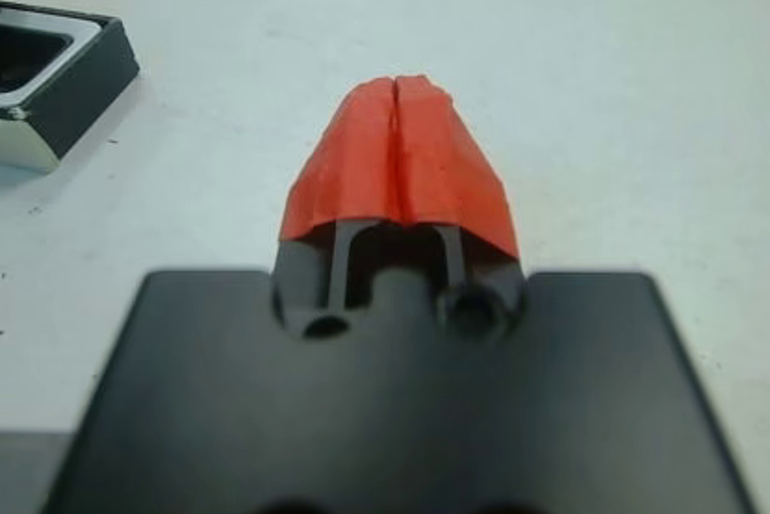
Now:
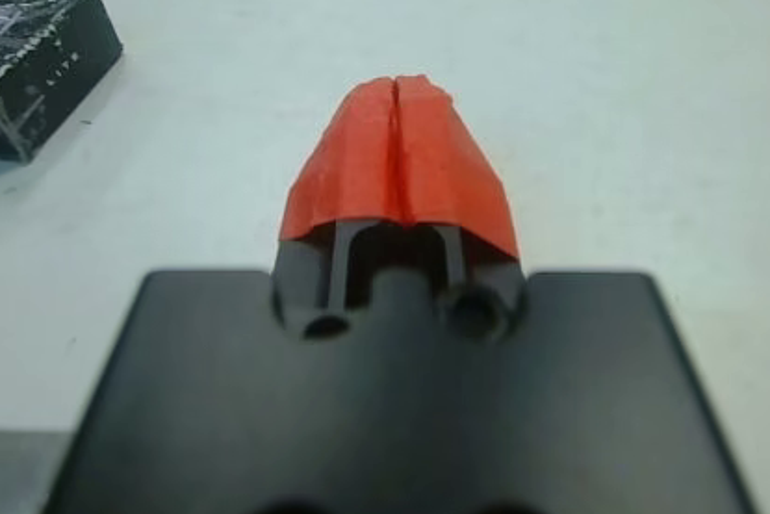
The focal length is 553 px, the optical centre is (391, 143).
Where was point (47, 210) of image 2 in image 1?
[61, 224]
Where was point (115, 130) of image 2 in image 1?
[132, 145]
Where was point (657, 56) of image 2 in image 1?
[677, 95]
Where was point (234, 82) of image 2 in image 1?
[251, 101]
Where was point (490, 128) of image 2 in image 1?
[505, 163]
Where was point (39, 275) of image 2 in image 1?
[50, 291]
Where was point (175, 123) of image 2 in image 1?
[191, 141]
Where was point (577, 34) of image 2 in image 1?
[597, 68]
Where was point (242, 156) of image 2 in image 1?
[255, 179]
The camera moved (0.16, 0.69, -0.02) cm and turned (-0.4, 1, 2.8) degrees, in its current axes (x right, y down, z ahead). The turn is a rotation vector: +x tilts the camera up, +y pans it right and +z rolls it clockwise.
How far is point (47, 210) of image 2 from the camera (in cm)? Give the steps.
Match in image 1: (61, 224)
Lens distortion: small
Without the rotation = (61, 224) rotated by (0.4, -1, -2.8) degrees = (52, 237)
Shift in y = 237 - 210 = 27 px
Pixels from centre = 237 - 143 = 94 px
Depth = (focal length * move down - pixels from centre * move ahead) / shift = (553 * 0.69 - 94 * (-0.02)) / 27 = (381.57 - (-1.88)) / 27 = 383.45 / 27 = 14.2 cm
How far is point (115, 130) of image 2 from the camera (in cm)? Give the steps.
Match in image 1: (132, 145)
Lens distortion: small
Without the rotation = (132, 145) rotated by (0.4, -1, -2.8) degrees = (120, 154)
Shift in y = 154 - 130 = 24 px
Pixels from centre = 154 - 143 = 11 px
Depth = (focal length * move down - pixels from centre * move ahead) / shift = (553 * 0.69 - 11 * (-0.02)) / 24 = (381.57 - (-0.22)) / 24 = 381.79 / 24 = 15.9 cm
